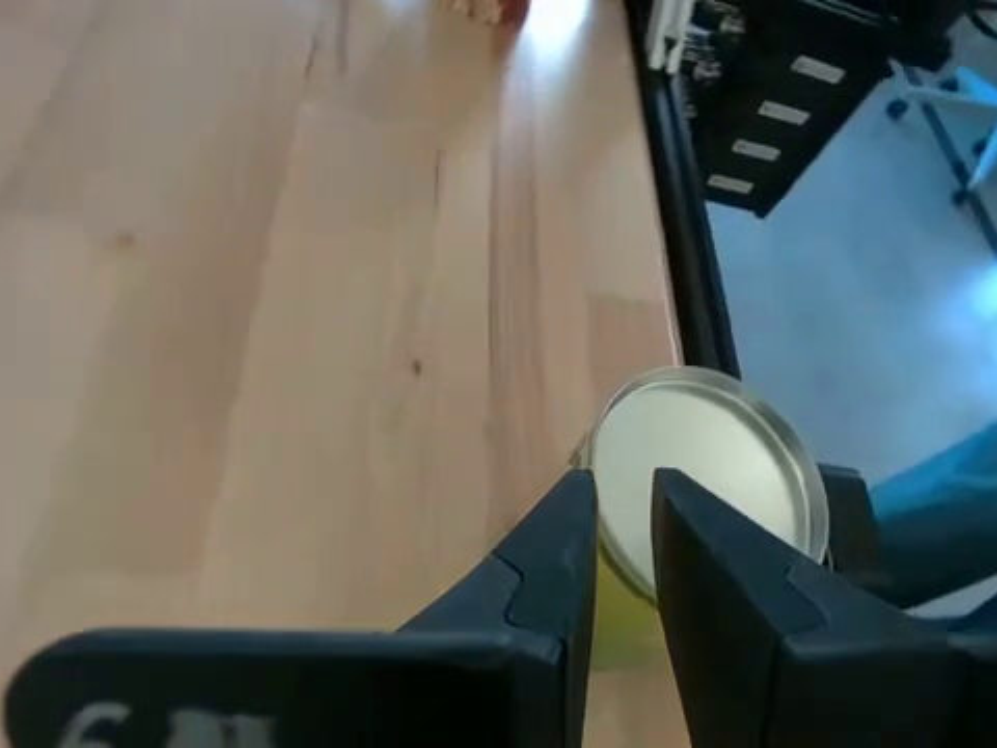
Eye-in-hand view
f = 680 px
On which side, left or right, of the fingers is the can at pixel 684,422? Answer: right
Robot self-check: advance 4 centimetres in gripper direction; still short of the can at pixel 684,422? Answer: yes
